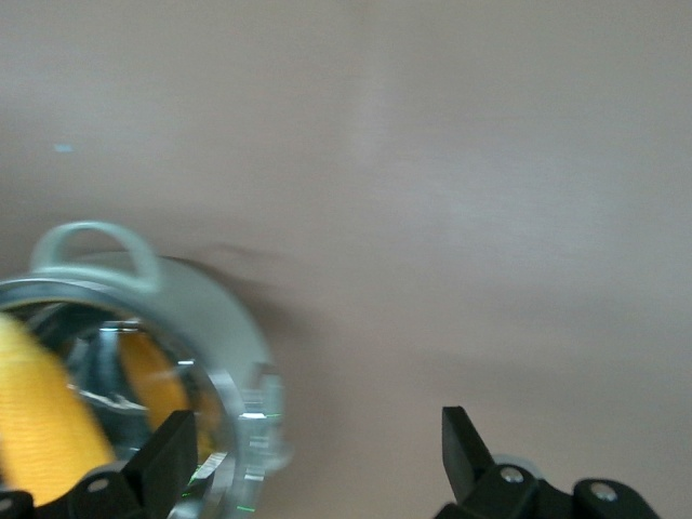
Q: Point to the cob.
A: (38, 427)
